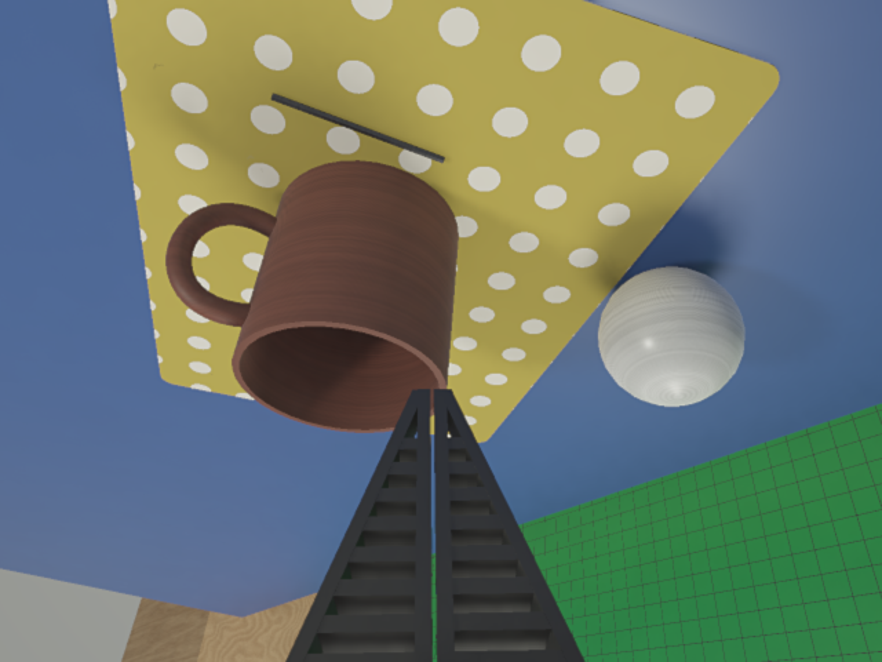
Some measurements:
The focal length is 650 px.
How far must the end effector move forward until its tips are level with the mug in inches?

3.9

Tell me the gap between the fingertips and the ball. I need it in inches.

6.9

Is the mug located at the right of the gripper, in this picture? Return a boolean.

False

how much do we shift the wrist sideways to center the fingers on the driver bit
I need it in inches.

1.2 to the left

